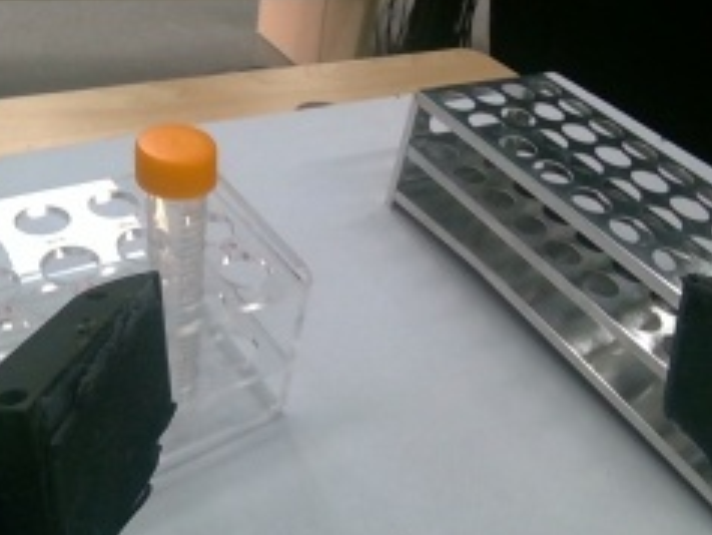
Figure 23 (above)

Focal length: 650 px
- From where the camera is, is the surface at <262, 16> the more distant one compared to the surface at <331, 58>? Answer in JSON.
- {"value": true}
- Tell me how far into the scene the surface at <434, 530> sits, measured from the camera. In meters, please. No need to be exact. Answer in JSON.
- {"value_m": 0.2}
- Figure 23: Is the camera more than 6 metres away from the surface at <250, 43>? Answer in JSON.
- {"value": false}
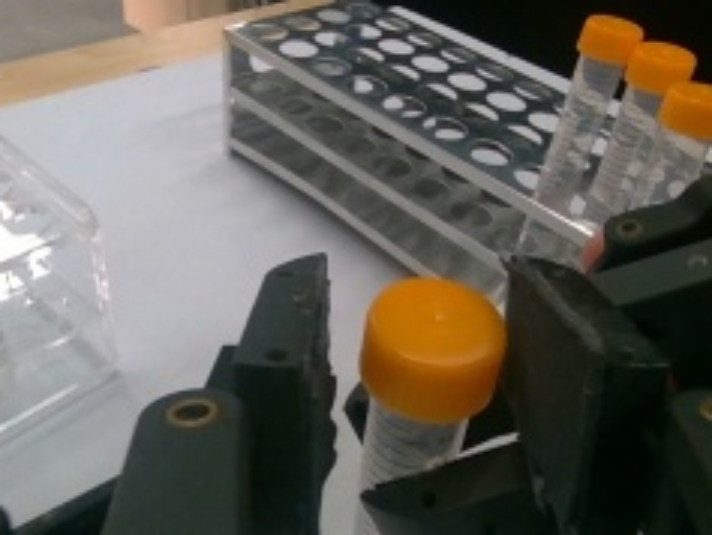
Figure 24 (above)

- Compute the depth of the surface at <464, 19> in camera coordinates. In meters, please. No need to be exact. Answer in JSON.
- {"value_m": 1.3}
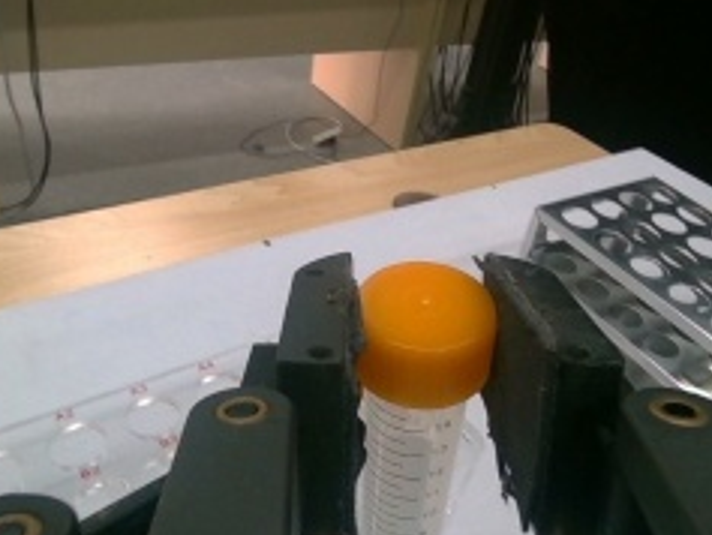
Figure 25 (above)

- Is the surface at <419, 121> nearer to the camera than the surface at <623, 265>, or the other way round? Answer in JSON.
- {"value": "surface at <623, 265>"}
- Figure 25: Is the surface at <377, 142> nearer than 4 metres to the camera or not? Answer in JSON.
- {"value": true}
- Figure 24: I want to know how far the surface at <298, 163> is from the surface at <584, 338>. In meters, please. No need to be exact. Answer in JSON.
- {"value_m": 0.3}
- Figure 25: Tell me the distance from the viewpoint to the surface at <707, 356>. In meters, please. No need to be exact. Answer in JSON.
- {"value_m": 0.3}
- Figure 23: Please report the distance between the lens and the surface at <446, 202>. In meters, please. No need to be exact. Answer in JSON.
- {"value_m": 0.4}
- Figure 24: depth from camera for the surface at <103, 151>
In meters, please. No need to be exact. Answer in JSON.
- {"value_m": 0.4}
